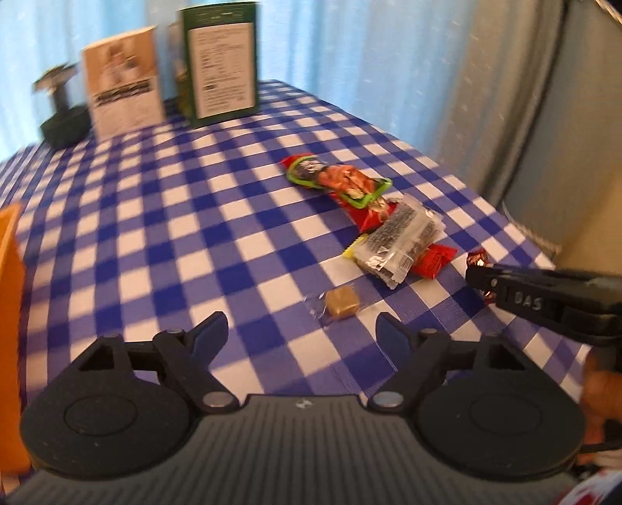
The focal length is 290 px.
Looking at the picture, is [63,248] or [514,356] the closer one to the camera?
[514,356]

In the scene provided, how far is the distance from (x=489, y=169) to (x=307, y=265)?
115.8cm

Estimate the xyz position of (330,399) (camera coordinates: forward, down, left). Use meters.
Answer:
(0.060, 0.036, -0.006)

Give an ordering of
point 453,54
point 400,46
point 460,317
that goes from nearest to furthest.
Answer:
point 460,317
point 400,46
point 453,54

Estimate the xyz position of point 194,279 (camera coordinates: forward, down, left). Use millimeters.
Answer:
(228, 28, 90)

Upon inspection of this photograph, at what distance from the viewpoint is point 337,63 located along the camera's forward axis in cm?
71.9

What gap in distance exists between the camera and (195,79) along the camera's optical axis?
375 mm

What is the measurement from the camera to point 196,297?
21.6 centimetres

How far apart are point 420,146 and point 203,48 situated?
0.924 m

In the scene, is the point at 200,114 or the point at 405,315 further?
the point at 200,114

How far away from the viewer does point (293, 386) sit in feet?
0.566

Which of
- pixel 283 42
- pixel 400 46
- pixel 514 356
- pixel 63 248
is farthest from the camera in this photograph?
pixel 400 46

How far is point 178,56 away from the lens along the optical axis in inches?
14.12

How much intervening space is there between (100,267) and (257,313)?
16.2cm

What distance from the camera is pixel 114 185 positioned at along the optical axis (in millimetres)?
312

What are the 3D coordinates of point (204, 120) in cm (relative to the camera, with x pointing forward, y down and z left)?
(43.1, -20.8, 16.4)

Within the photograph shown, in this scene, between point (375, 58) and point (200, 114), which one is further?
point (375, 58)

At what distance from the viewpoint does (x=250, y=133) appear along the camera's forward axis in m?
0.409

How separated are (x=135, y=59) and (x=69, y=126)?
0.188 m

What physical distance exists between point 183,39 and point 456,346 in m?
0.470

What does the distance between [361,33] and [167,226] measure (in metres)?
0.766

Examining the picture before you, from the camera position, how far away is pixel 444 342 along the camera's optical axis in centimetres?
8.3

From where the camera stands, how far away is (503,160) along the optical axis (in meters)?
0.983
